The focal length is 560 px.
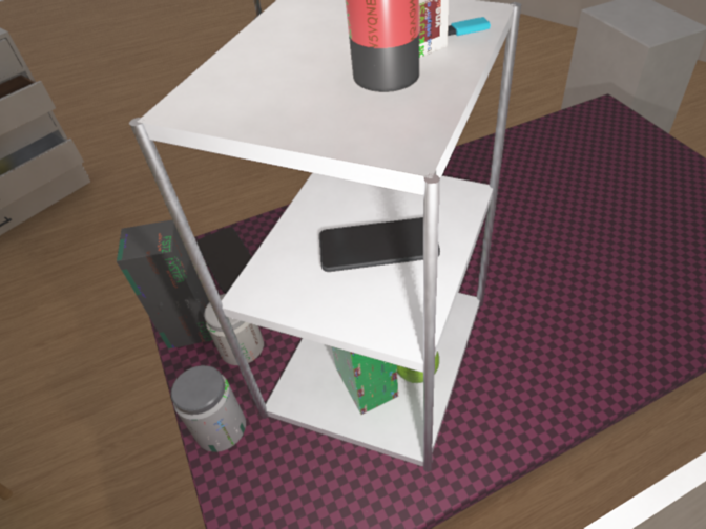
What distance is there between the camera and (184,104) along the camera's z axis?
1.614ft

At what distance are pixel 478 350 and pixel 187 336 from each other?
47.5 centimetres

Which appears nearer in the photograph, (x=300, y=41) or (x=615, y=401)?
(x=300, y=41)

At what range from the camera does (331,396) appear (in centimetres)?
84.4

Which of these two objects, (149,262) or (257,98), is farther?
(149,262)

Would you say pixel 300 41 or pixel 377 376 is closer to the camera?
pixel 300 41

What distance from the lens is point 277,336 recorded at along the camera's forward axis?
37.36 inches

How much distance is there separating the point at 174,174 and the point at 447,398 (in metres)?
2.213

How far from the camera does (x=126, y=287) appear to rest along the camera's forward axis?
2243 millimetres

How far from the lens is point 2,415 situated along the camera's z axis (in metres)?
1.906

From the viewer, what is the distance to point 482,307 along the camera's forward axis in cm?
94.8

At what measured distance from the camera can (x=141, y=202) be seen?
8.500 ft

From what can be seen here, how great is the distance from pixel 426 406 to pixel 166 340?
0.492m

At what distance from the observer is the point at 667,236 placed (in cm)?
101.8

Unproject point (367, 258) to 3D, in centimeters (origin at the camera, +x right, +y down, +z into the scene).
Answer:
(1.8, -0.7, 67.8)

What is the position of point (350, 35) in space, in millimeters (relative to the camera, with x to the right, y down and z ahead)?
(-2, -190, 464)

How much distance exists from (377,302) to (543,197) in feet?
2.065

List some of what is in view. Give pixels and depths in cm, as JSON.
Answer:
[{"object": "jar", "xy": [208, 408], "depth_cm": 73.9}, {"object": "box", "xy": [165, 281], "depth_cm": 84.0}, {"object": "USB stick", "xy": [469, 26], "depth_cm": 53.7}, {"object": "phone", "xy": [372, 245], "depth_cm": 69.3}]
